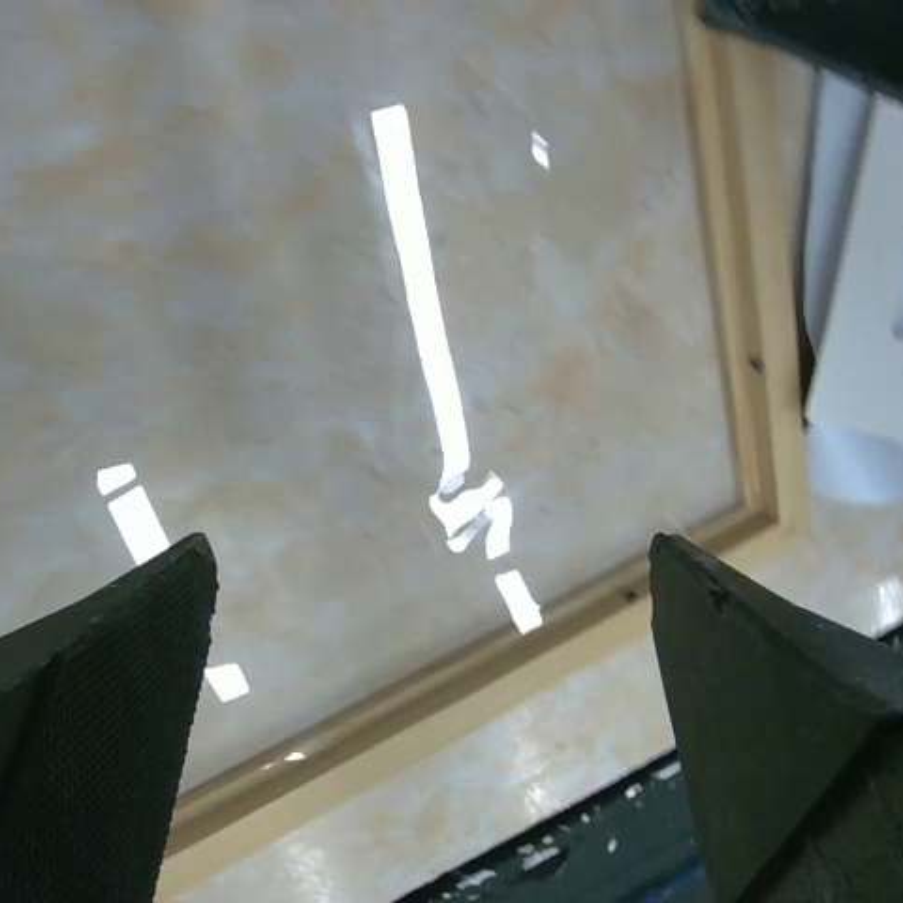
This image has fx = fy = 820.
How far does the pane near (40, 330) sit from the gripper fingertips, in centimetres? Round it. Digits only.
12

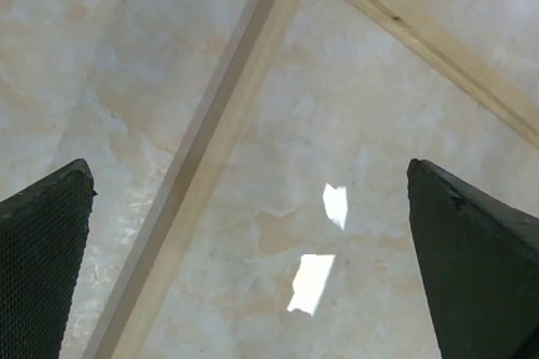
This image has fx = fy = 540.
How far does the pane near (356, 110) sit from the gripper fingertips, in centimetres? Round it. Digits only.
22

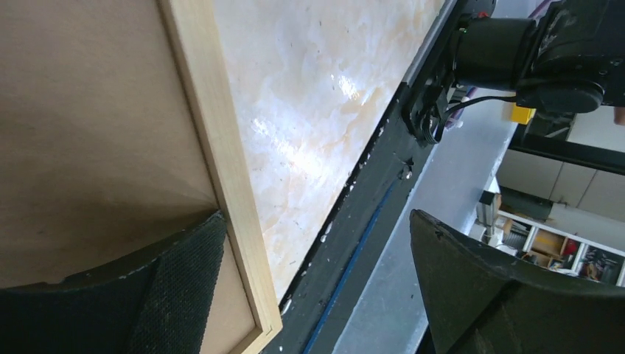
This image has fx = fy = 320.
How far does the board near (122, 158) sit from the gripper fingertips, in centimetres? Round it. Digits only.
8

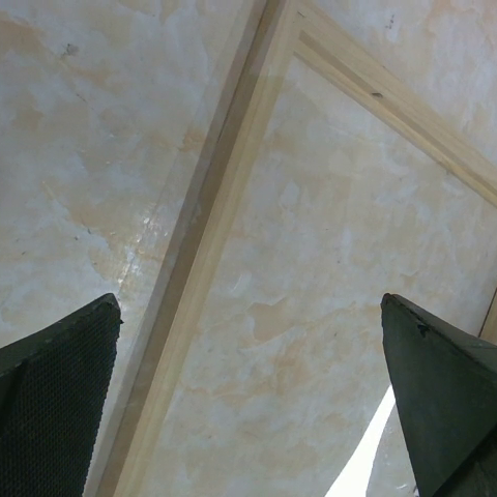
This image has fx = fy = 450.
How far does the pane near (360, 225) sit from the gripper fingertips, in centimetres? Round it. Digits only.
19

